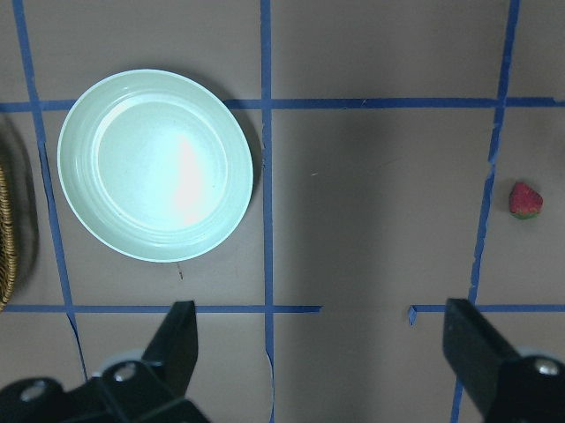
<question>What forward advance puts the fingertips level with the mint-green plate near (154, 158)?</question>
<answer>It's 0.283m.</answer>
<question>Whether the mint-green plate near (154, 158) is to the gripper's right. Answer yes or no.</question>
<answer>No</answer>
<question>The mint-green plate near (154, 158) relative to the end effector axis, up/down, as seen from the wrist camera?</question>
<answer>Shift 0.035m up to line up.</answer>
